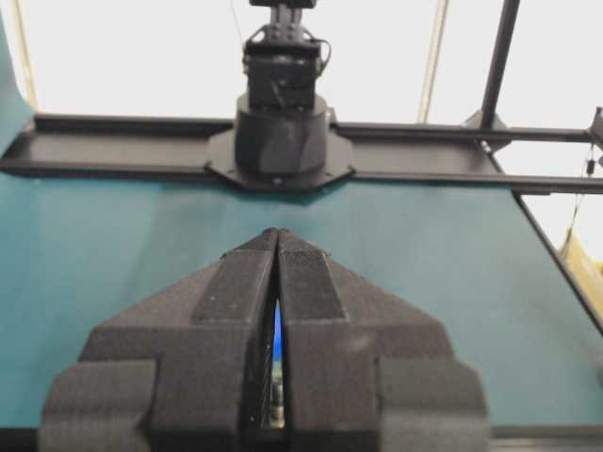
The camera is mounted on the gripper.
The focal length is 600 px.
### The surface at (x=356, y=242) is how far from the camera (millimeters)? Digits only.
681

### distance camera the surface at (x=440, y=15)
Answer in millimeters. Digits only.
1416

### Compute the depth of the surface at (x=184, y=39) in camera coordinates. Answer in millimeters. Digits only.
1401

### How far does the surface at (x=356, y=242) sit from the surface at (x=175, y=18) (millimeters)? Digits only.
913

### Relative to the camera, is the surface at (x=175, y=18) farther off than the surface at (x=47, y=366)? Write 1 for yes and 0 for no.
1

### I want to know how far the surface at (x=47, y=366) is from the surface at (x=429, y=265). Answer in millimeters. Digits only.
388

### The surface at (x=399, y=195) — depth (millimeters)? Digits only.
779

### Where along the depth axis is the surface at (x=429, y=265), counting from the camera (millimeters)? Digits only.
644

